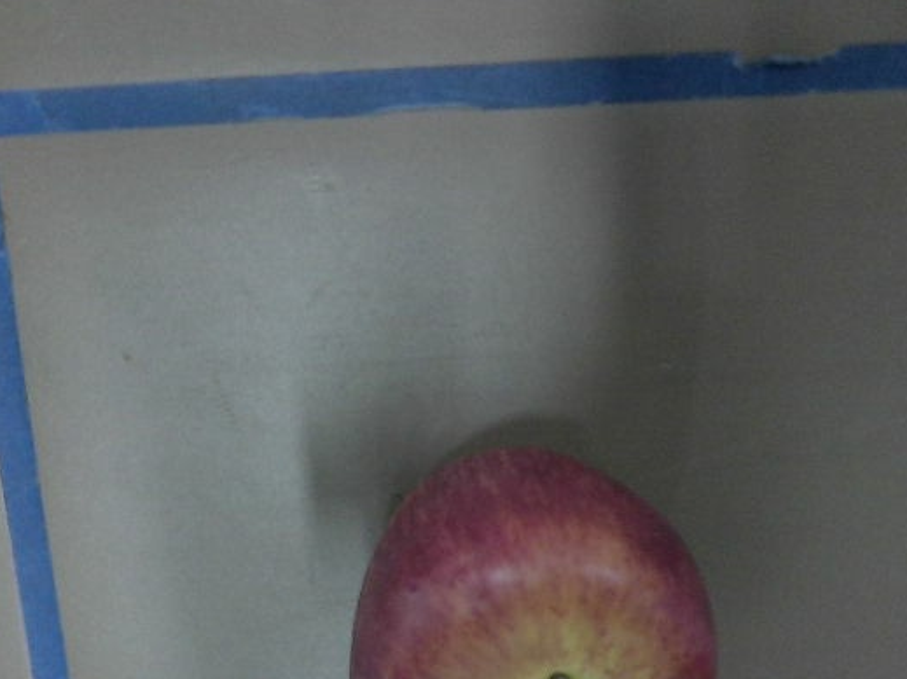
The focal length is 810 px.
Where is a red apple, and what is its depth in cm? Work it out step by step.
Pixel: (535, 644)
Edges: (353, 640), (713, 640)
Apparent size = 713 − 353 = 360 px
Actual size ≈ 6.8 cm
Depth = focal length × actual size ÷ apparent size = 810 × 6.8 ÷ 360 = 15.3 cm
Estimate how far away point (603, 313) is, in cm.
18.9
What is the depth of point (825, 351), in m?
0.189
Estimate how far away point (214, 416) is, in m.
0.198
